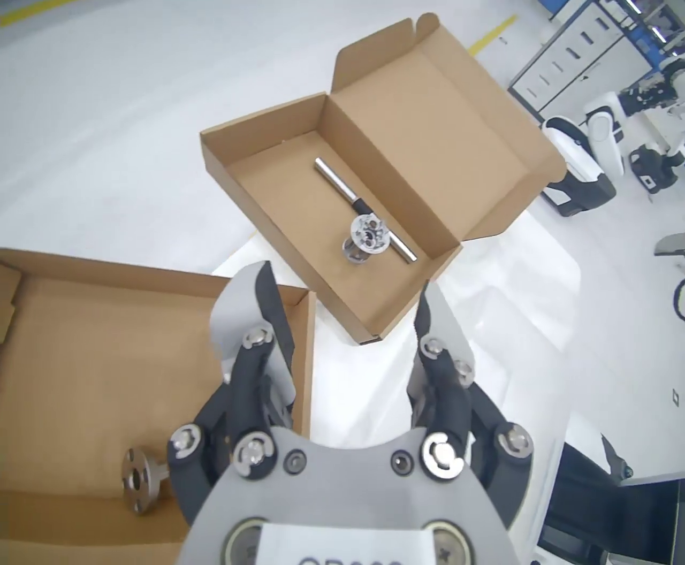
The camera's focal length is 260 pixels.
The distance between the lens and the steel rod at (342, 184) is 40 cm.
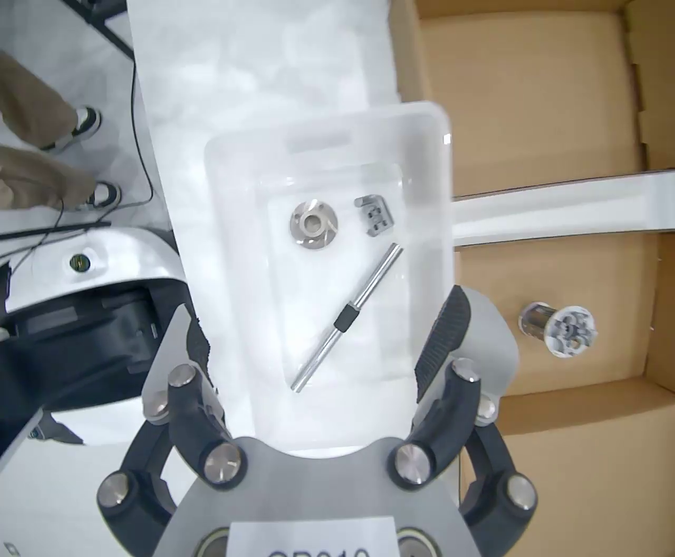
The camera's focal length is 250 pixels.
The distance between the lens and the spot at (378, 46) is 27 cm.
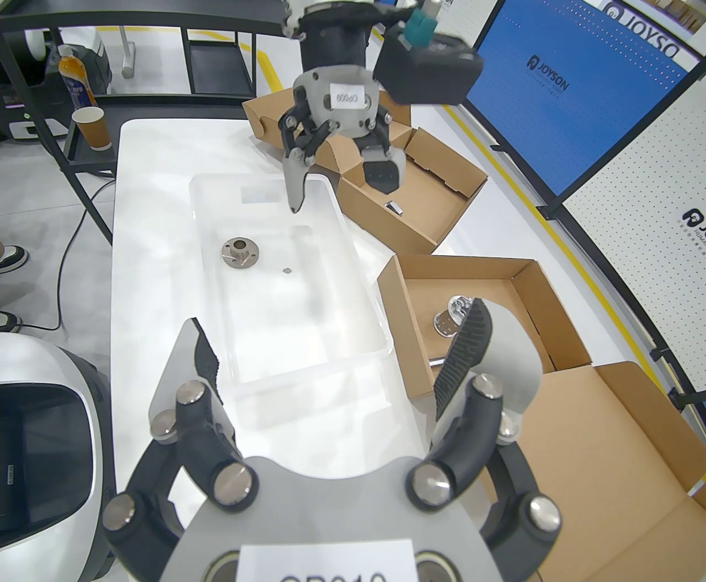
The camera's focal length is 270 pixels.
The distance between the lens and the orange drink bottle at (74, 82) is 65 cm.
